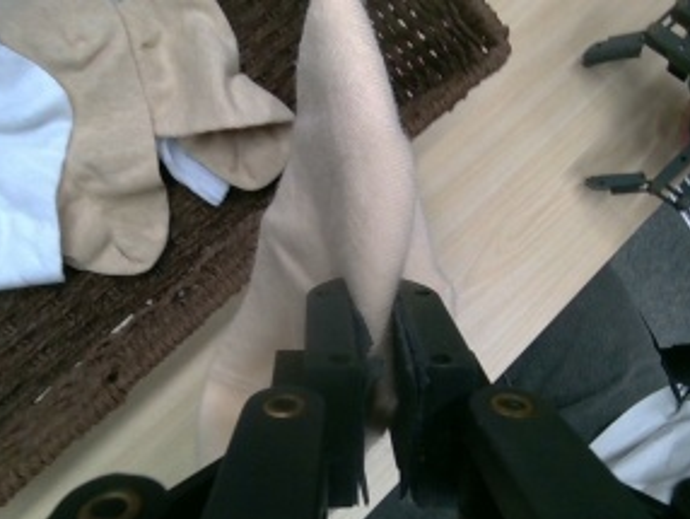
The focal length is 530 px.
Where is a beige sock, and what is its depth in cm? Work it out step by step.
Pixel: (218, 112)
Endpoints: (156, 118), (237, 62)
Size in pixels = √((237 - 156)² + (118 - 62)²) = 98 px
Physical size ≈ 5.4 cm
Distance from the camera = focal length × physical size / size in pixels = 530 × 5.4 / 98 = 29.2 cm
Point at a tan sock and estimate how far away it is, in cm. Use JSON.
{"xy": [68, 32], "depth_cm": 26.2}
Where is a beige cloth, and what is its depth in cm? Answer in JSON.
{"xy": [346, 230], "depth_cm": 10.7}
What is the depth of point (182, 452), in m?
0.32
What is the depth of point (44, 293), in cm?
28.7
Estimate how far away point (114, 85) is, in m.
0.28
